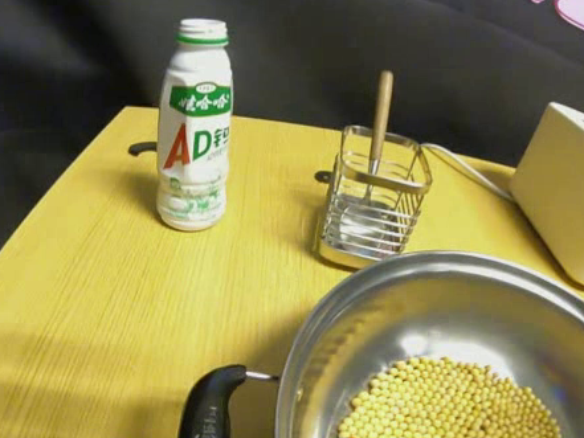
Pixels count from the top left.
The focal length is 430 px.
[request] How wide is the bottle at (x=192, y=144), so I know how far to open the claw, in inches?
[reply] approx. 2.2 inches
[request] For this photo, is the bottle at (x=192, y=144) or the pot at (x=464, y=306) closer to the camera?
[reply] the pot
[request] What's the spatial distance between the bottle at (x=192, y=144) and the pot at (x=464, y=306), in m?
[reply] approx. 0.245 meters
